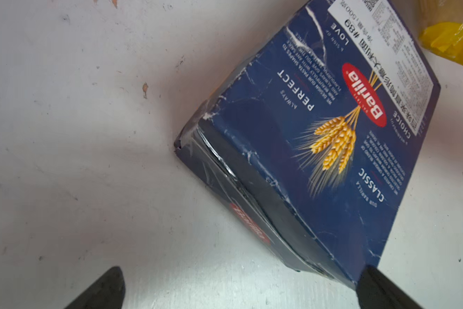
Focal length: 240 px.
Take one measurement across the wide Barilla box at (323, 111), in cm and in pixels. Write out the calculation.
Real size ≈ 13.6 cm
Edges: (261, 48), (404, 193)
Size in pixels = √((404 - 261)² + (193 - 48)²) = 204 px
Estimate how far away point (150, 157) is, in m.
0.160
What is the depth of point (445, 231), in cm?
30.6
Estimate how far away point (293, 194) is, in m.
0.123
